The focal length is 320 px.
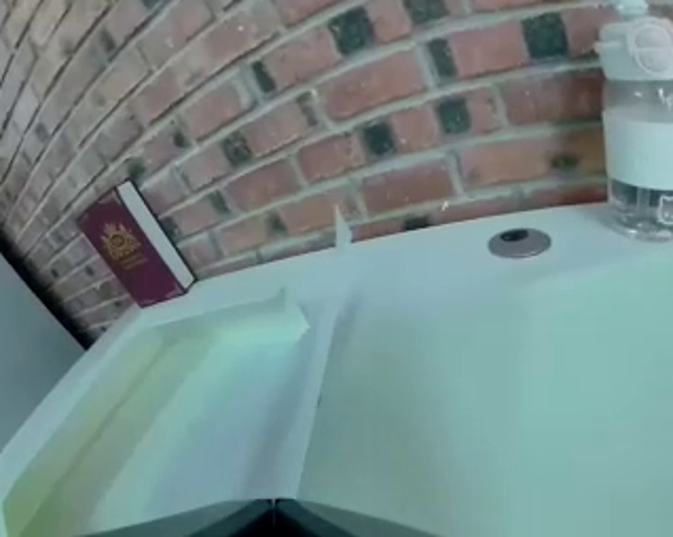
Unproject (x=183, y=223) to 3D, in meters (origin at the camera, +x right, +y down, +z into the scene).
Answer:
(-0.248, -0.083, 0.494)

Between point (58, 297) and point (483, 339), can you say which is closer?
point (483, 339)

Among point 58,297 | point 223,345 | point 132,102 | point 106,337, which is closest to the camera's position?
point 223,345

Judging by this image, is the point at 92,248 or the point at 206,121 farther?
the point at 92,248

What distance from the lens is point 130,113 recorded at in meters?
0.40

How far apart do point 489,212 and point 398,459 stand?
1.015ft

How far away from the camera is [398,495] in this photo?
0.14 metres

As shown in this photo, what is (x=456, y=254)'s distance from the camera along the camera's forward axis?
31.7cm

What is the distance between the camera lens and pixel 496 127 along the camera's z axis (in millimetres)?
324

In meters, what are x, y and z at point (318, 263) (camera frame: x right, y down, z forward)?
(-0.023, -0.007, 0.419)

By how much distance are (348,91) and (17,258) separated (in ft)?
3.42

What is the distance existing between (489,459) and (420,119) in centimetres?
32.3

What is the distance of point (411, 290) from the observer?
0.957ft

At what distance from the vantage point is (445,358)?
21.0 cm

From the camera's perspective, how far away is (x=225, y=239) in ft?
1.62

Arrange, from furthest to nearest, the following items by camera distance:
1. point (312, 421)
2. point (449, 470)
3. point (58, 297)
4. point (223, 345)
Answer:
point (58, 297), point (223, 345), point (312, 421), point (449, 470)

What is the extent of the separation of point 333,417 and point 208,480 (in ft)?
0.33

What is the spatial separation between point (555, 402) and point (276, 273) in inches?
14.11

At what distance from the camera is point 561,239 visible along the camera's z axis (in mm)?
277

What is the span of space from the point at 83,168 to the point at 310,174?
42.2 cm

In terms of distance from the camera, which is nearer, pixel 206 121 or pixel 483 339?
pixel 483 339

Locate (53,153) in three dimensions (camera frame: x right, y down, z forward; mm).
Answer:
(-511, -251, 463)

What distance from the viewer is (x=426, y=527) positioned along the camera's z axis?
0.12m
